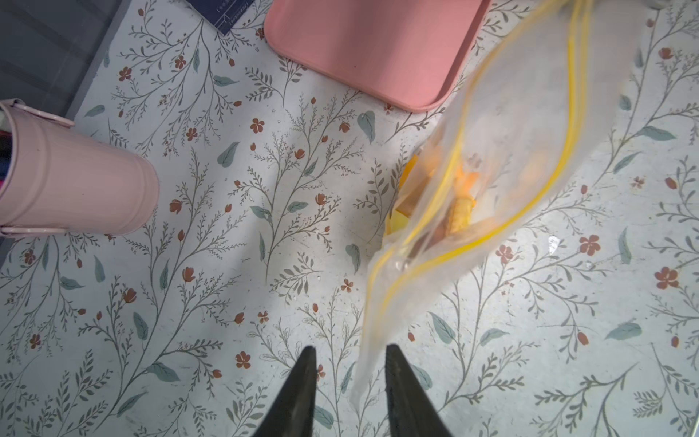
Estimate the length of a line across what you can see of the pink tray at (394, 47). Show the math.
Physical size ≈ 19.4 cm
Opposite edges: (283, 55), (466, 55)
Size in pixels = 466 − 283 = 183 px
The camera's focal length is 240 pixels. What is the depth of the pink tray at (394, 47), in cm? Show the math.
Depth = focal length × physical size / size in pixels = 240 × 19.4 / 183 = 25.4 cm
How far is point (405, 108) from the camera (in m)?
0.251
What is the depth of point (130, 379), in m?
0.262
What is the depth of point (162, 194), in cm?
28.1
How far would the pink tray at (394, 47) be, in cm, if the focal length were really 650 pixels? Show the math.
Depth = focal length × physical size / size in pixels = 650 × 19.4 / 183 = 68.9 cm
